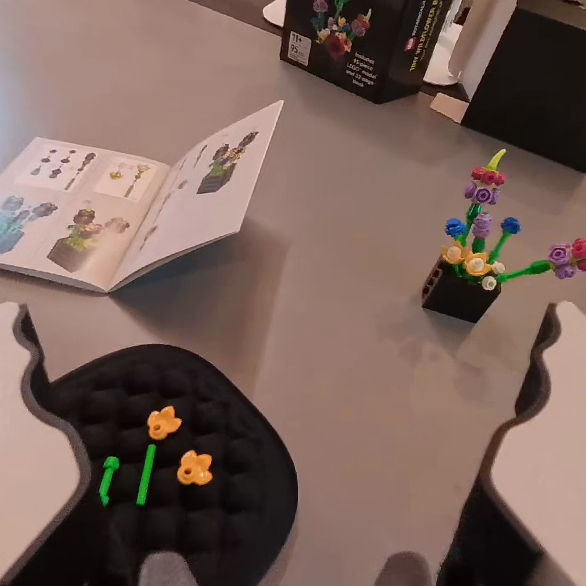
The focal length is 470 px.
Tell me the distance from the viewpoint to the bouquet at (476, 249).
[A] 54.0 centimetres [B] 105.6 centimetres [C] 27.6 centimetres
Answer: C
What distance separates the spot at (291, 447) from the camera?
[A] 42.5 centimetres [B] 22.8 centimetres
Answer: B
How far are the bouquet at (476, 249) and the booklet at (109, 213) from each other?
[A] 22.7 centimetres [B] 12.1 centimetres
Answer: A
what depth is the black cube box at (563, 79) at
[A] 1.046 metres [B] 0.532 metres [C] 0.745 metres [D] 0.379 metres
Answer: D
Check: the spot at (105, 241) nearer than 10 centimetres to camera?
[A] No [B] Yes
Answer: A
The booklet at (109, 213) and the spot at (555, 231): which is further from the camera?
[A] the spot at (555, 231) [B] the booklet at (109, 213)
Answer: A
